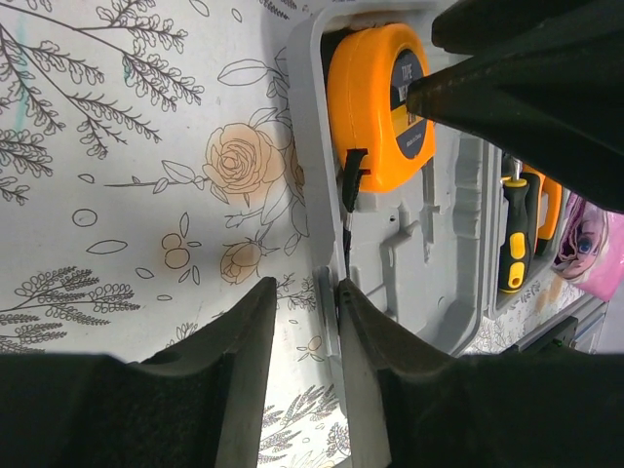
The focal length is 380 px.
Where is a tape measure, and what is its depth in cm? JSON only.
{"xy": [375, 63], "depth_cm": 12.5}
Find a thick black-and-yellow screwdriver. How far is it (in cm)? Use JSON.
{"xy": [517, 255], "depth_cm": 26.2}
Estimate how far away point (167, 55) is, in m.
0.116
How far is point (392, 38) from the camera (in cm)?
12.9
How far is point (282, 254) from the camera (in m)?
0.163
